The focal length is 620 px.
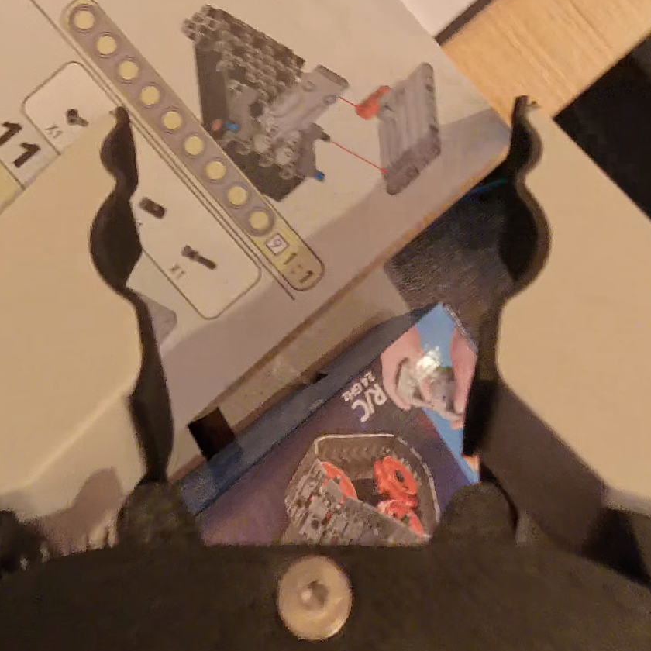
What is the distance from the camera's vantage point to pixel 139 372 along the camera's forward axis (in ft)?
0.246

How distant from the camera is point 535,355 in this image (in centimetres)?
7.8

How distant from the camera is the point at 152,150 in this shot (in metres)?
0.145

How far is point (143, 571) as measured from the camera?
58 mm

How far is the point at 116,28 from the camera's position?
0.136 metres

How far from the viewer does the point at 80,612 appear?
5.6cm

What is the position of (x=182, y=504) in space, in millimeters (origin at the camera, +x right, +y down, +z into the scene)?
(-14, 16, 65)

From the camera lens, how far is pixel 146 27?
0.136m

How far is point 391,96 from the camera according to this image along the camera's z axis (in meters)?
0.141

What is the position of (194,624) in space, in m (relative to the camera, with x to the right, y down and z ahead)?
(-0.010, 0.021, 0.055)

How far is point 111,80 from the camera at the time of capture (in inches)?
5.52
